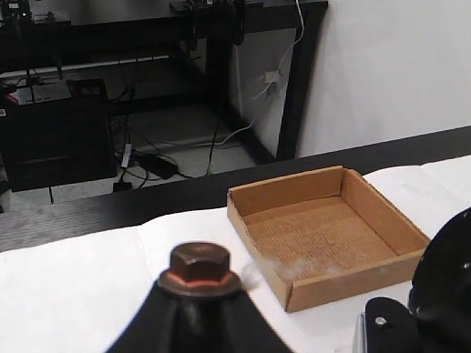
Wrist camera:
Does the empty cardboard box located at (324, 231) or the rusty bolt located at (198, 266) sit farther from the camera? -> empty cardboard box
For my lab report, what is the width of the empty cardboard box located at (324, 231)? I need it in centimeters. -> 17.1
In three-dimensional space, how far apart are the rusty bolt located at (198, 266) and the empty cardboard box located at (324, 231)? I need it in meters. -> 0.435
